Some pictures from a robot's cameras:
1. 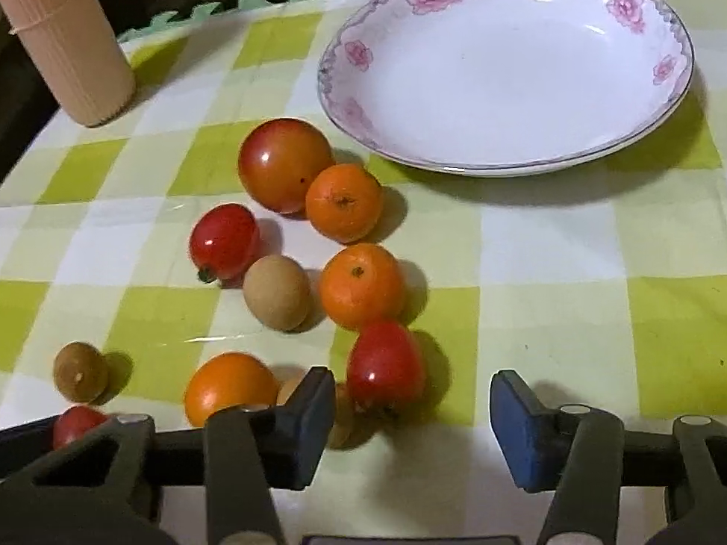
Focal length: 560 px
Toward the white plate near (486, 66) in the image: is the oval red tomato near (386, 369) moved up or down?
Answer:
up
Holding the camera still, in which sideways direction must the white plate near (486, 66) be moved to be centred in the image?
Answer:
left
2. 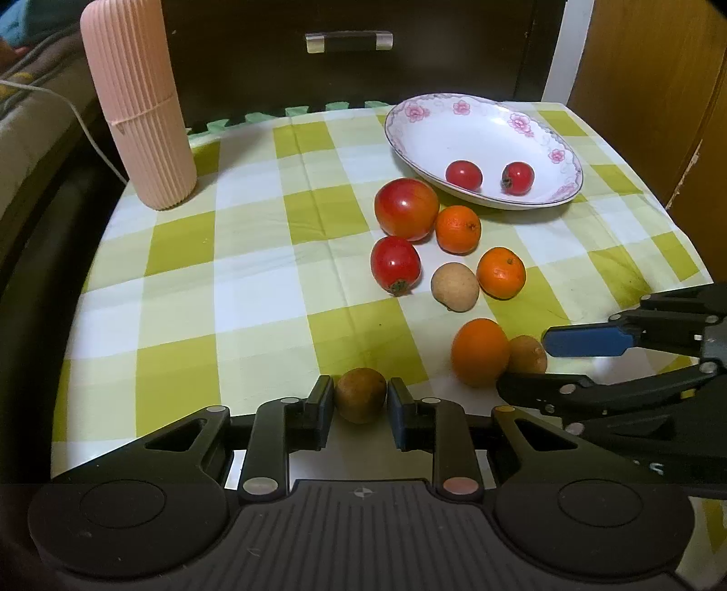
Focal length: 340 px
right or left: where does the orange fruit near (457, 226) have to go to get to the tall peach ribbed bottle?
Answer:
left
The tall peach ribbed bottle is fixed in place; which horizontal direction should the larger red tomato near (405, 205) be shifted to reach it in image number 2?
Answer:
left
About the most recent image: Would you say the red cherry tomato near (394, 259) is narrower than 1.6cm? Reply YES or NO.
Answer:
NO
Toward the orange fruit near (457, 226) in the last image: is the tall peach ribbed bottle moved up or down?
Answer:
down
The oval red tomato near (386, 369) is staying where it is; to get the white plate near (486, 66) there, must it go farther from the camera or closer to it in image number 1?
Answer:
closer
